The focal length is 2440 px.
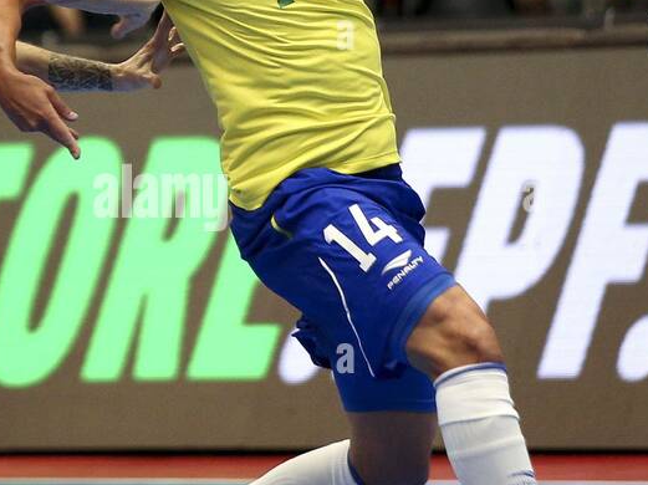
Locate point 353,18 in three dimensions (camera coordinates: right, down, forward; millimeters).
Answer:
(91, -692, 7547)

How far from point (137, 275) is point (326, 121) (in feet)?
20.0

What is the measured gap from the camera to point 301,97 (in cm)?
737

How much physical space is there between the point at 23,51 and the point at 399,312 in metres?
1.67

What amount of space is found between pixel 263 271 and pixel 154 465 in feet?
19.0

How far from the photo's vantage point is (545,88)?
13018 millimetres

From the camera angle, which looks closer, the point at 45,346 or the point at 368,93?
the point at 368,93

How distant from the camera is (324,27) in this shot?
745 centimetres

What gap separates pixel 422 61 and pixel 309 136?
6014mm

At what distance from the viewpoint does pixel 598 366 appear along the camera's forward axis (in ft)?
41.7

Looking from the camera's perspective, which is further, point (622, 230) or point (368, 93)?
point (622, 230)

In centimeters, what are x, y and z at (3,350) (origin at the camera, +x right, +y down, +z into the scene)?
(-180, 60, 1360)

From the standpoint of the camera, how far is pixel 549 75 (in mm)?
13036

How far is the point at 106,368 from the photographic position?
13423 millimetres

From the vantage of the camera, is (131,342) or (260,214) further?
(131,342)

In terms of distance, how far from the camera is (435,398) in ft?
23.3

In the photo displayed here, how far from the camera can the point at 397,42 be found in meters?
13.4

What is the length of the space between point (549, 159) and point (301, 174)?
573 cm

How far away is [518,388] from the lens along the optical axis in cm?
1281

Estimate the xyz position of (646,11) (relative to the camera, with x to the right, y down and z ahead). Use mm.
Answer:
(1709, -1227, 13135)

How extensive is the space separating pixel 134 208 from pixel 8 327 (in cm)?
99
